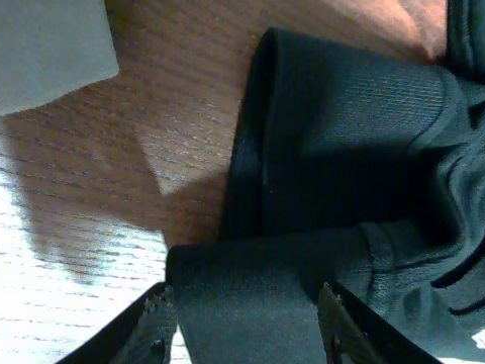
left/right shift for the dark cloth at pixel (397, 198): Right by 5.8 centimeters
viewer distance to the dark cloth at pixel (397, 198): 12.5 centimeters
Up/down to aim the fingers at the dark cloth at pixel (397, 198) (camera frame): Up
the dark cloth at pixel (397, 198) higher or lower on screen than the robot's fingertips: Higher
